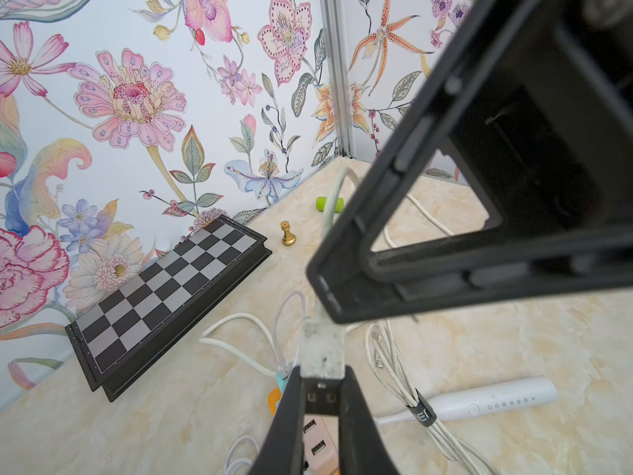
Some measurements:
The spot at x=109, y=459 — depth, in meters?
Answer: 0.332 meters.
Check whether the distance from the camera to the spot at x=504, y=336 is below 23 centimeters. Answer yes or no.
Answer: No.
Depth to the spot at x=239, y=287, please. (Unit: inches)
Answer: 19.3 inches.
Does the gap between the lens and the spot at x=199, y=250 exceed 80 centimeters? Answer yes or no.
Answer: No.
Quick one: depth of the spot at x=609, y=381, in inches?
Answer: 11.4 inches.
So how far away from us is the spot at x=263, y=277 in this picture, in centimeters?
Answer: 49.8 centimeters.
